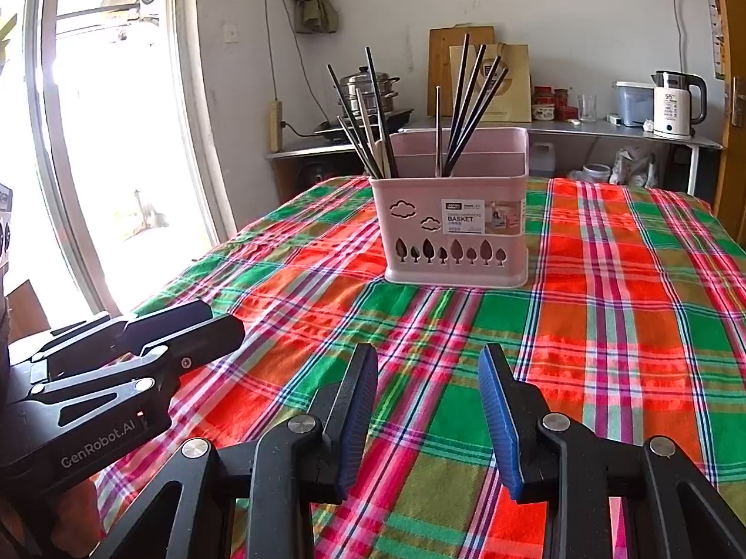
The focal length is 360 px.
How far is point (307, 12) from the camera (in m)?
1.431
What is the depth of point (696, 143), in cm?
91.8
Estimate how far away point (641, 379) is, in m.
0.215
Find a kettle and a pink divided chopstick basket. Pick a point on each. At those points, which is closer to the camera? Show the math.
Kettle: pixel (674, 120), depth ≈ 93.2 cm
Pink divided chopstick basket: pixel (458, 228), depth ≈ 32.8 cm
Comparison: 32.8 < 93.2
Closer to the camera: pink divided chopstick basket
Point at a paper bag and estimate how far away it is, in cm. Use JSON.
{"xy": [510, 104], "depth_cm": 128.4}
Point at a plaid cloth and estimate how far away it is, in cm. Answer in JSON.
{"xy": [644, 326], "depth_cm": 25.8}
